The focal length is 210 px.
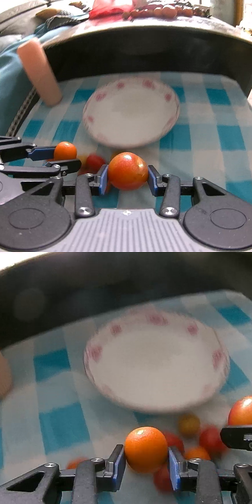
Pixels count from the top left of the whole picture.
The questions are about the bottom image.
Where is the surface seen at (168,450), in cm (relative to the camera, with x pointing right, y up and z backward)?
(2.8, -4.9, -13.7)

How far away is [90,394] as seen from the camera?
265 millimetres

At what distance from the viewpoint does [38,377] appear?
0.290 m

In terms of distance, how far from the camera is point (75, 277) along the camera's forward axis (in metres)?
0.300

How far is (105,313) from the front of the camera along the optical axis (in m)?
0.368

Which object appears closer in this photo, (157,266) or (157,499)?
(157,499)

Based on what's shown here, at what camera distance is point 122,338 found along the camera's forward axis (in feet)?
1.018

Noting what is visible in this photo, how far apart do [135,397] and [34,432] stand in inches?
5.03

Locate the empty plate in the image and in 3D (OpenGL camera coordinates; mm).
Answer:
[217, 357], at (118, 29, -259)

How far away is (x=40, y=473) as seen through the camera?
0.292 ft

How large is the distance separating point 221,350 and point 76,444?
0.692 ft

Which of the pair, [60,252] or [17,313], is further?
[17,313]

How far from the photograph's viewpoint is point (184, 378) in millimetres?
262

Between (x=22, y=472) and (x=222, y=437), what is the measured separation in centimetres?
20.5

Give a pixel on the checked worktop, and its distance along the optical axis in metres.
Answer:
(57, 414), 0.248 metres

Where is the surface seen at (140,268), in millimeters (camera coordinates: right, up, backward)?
(20, 182, -323)

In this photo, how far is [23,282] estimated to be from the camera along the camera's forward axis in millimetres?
270

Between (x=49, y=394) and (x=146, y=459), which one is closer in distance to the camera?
(x=146, y=459)

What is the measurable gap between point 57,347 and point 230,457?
0.288 m
